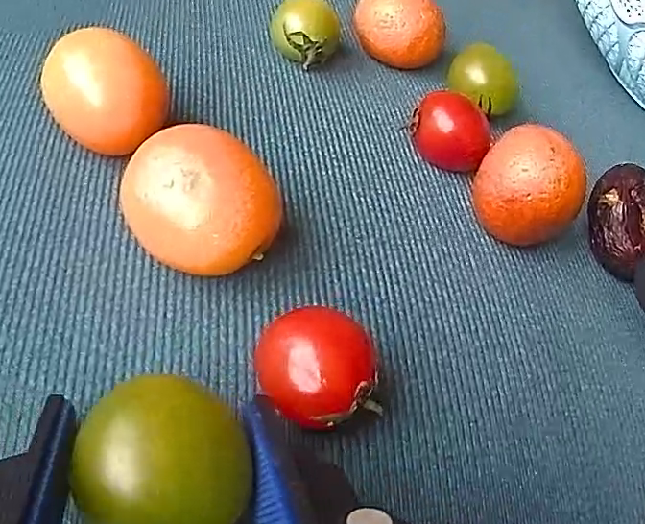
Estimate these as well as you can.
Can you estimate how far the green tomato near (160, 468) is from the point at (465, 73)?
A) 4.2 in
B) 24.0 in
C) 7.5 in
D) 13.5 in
C) 7.5 in
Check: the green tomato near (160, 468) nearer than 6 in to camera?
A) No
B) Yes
B) Yes
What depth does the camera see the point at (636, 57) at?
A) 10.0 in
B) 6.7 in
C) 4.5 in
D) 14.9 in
A) 10.0 in
